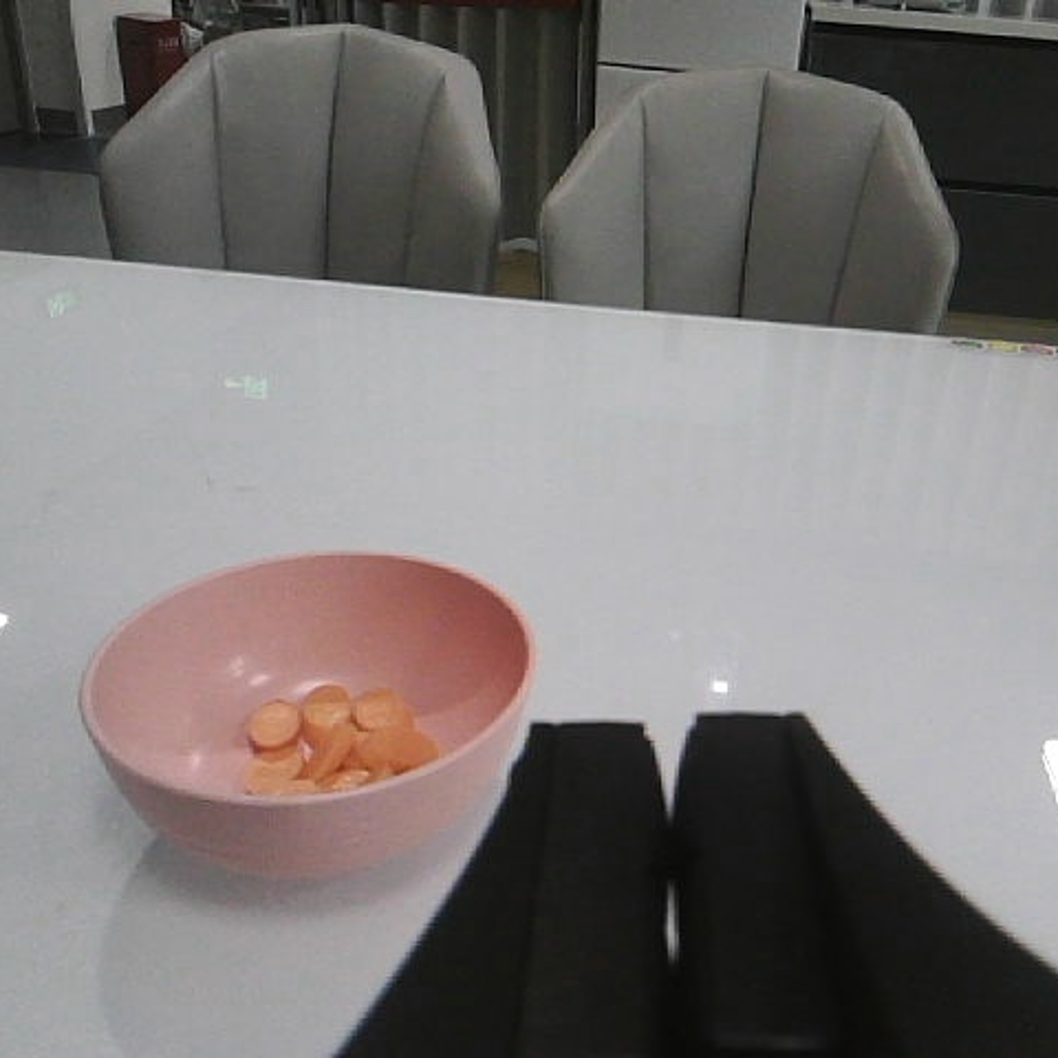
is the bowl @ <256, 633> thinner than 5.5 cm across No
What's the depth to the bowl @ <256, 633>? Close to 38.1 cm.
